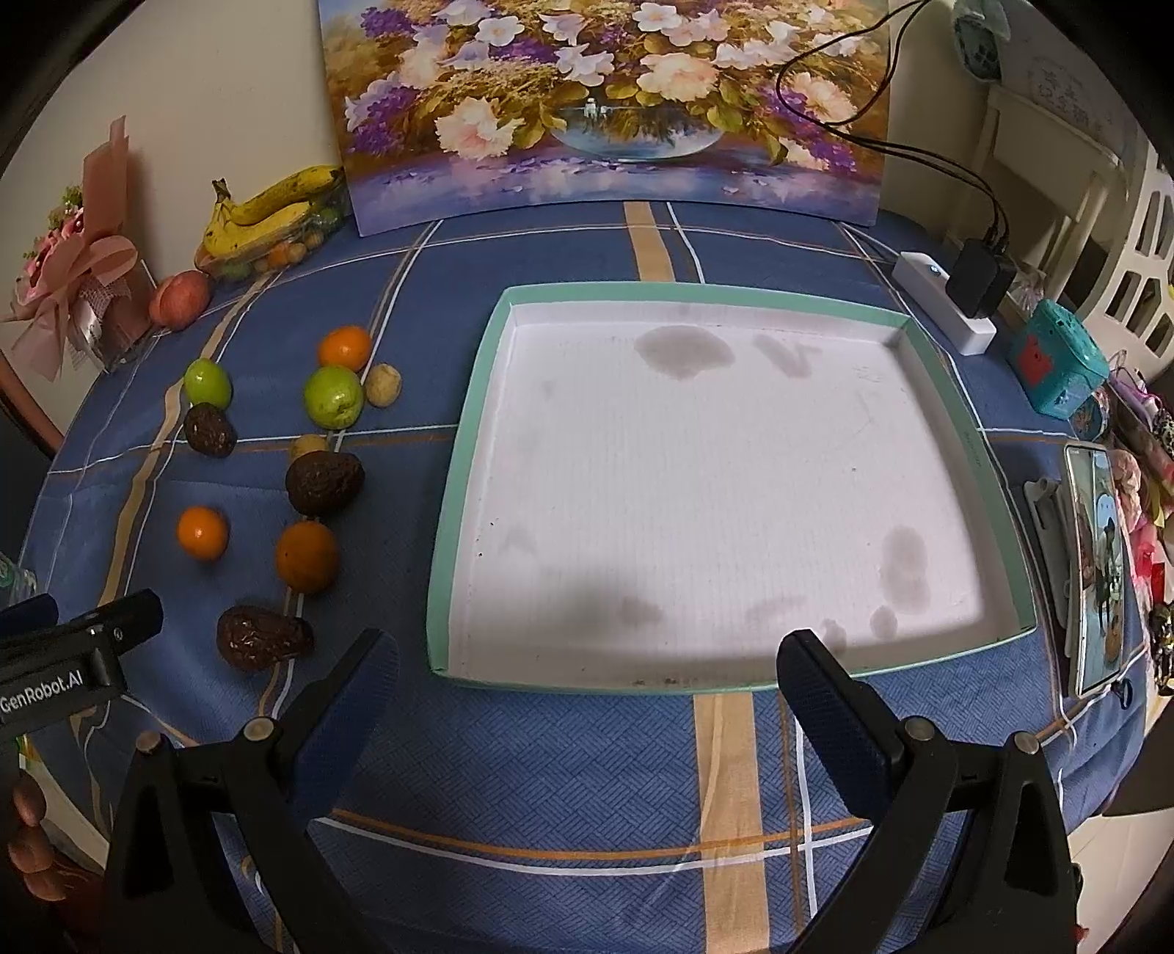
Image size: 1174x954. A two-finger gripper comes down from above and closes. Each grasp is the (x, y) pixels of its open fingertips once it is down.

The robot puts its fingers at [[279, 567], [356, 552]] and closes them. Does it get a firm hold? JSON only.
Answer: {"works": true}

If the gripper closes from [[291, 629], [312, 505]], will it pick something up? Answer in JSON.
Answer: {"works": false, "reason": "blocked"}

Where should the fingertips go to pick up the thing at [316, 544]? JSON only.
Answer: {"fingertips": [[266, 555], [379, 564]]}

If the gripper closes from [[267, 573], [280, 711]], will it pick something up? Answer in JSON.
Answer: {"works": true}

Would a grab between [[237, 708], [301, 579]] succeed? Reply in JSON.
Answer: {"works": false, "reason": "blocked"}

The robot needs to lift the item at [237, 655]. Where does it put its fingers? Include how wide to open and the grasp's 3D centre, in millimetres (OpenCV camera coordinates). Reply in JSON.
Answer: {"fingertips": [[267, 695], [274, 594]], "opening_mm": 54, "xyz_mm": [-158, 70, 177]}

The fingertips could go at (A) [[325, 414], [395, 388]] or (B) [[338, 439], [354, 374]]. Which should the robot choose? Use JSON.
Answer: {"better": "B", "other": "too_narrow"}

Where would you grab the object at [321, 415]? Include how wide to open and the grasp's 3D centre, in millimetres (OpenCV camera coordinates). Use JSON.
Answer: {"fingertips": [[349, 438], [360, 371]], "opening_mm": 58, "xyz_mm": [-142, -63, 248]}

